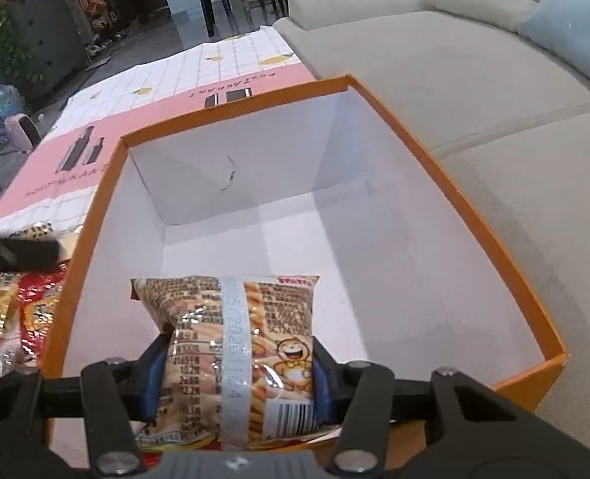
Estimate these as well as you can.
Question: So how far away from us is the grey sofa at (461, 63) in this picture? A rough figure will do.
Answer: Around 59 cm

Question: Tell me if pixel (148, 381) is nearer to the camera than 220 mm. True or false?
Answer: True

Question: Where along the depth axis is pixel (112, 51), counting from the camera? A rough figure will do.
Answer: Around 378 cm

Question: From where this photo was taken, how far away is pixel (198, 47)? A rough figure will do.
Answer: Around 101 cm

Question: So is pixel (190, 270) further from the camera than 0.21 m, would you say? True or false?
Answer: True

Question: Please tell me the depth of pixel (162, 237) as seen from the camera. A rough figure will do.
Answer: Around 38 cm

